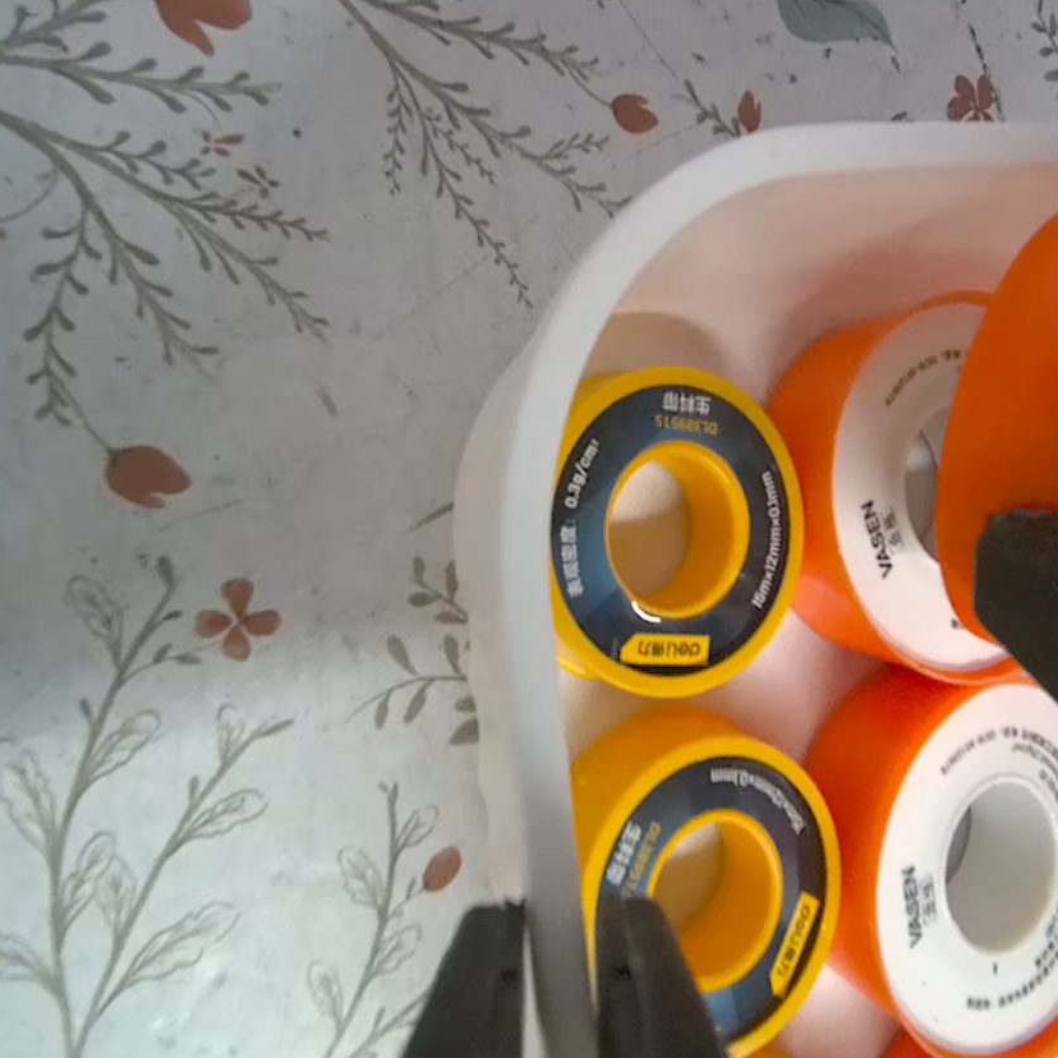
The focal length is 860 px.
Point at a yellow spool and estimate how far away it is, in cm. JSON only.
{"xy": [680, 778], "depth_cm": 14.4}
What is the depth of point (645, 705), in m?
0.156
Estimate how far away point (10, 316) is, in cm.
13.1
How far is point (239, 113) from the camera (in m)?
0.143
